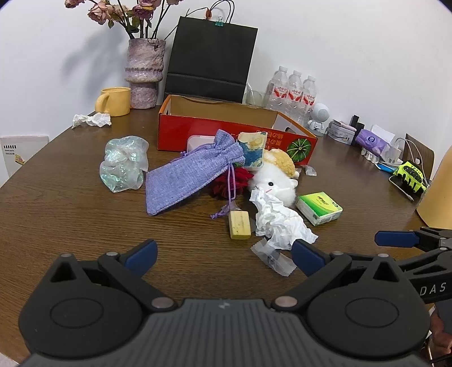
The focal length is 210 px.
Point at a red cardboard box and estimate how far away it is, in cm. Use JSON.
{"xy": [184, 117], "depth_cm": 35.0}
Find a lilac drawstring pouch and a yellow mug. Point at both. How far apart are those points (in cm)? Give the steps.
Lilac drawstring pouch: at (171, 182), depth ≈ 24.9 cm
Yellow mug: at (113, 101), depth ≈ 50.2 cm
Difference across the image ≈ 34.9 cm
Depth difference = 50.2 − 24.9 = 25.3 cm
Total distance = √(difference across the image² + depth difference²) = √(34.9² + 25.3²) = 43.1 cm
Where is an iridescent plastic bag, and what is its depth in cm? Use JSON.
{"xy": [121, 170], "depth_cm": 25.0}
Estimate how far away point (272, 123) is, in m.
0.62
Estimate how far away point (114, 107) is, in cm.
51.2
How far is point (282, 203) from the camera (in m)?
0.25
